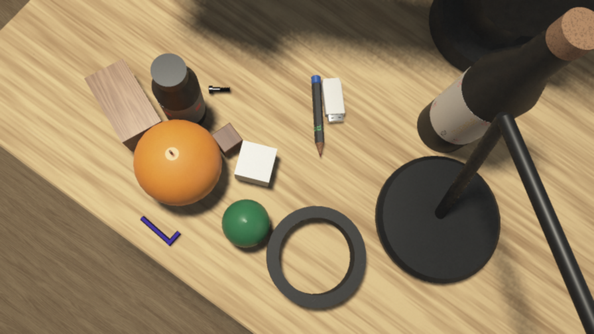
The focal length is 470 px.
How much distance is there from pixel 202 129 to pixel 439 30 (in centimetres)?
28.7

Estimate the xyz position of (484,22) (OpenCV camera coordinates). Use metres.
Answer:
(0.198, -0.153, 0.498)

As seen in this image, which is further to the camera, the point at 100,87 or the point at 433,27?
the point at 433,27

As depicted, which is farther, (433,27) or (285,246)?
(433,27)

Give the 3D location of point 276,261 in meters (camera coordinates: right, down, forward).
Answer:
(-0.020, 0.093, 0.462)

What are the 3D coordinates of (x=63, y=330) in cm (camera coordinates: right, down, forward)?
(-63.4, 44.3, 127.7)

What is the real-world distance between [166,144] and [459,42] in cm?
33.1

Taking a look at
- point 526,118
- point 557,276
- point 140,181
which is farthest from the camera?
point 526,118

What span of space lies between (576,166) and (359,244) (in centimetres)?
27.6

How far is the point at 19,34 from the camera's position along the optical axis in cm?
50.7

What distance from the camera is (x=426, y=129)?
0.504 metres

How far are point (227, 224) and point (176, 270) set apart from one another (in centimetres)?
7.8

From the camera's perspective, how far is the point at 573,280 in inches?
11.85

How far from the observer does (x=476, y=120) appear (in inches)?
16.45

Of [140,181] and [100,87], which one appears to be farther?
[100,87]

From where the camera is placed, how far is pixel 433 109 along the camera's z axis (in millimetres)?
481

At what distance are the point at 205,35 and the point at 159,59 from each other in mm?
142

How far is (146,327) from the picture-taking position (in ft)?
4.259

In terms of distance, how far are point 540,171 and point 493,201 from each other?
80 millimetres

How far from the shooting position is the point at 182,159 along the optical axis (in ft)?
1.380

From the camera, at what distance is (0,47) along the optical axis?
50.2 centimetres

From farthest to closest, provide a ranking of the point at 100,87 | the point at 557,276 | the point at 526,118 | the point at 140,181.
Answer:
the point at 526,118 → the point at 557,276 → the point at 100,87 → the point at 140,181

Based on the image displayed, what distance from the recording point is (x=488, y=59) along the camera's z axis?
387 millimetres
